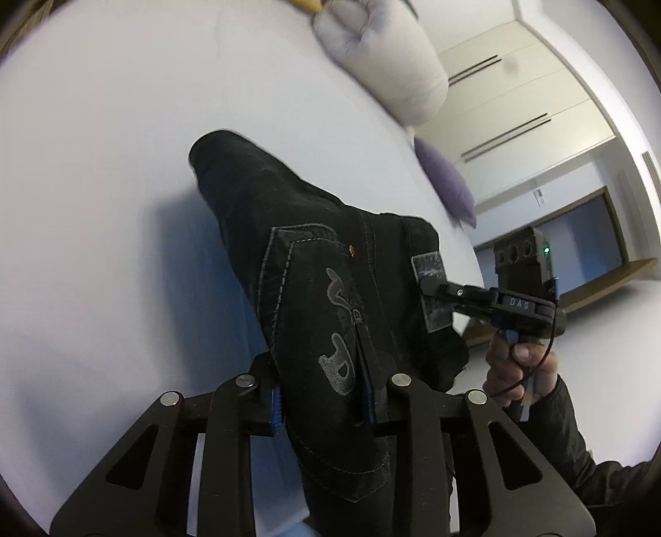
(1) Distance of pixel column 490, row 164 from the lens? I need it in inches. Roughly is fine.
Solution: The depth is 89 inches.
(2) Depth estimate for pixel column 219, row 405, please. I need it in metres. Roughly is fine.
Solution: It's 0.06 metres away.
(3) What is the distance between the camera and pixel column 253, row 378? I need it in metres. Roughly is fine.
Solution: Around 0.08 metres.
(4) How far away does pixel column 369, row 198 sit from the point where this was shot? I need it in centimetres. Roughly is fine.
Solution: Estimated at 42 centimetres.
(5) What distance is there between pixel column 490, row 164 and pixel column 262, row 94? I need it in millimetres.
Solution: Around 2946 millimetres, point to point.
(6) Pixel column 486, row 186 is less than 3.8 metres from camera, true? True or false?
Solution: true
